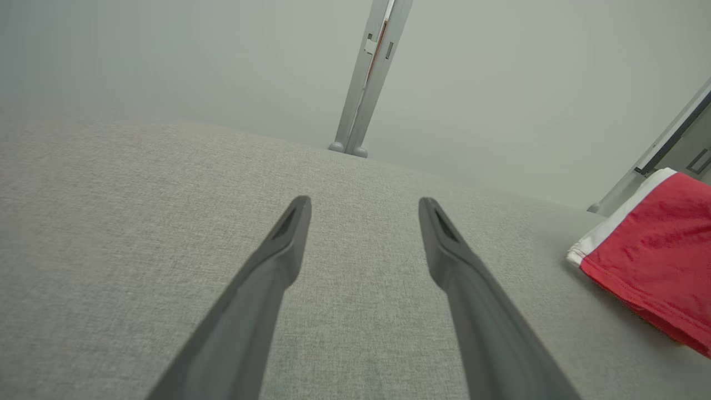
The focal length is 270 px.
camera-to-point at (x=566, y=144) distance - 31.5 in
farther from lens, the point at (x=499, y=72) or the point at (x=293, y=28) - the point at (x=499, y=72)
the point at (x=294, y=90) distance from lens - 24.2 in
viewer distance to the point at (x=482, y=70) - 25.2 in
